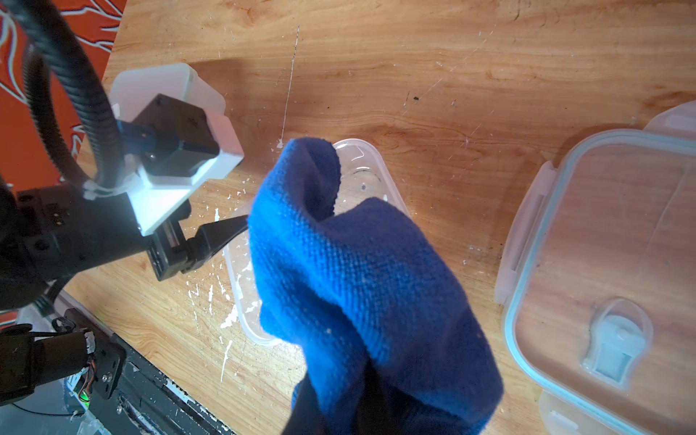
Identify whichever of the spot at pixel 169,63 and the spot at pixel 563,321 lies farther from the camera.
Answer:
spot at pixel 169,63
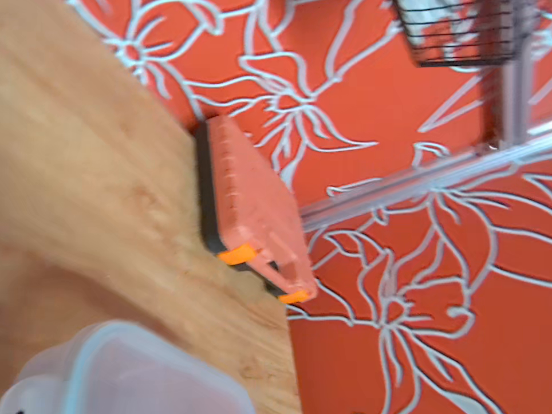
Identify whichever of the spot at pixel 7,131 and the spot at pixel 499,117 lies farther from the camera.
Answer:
spot at pixel 499,117
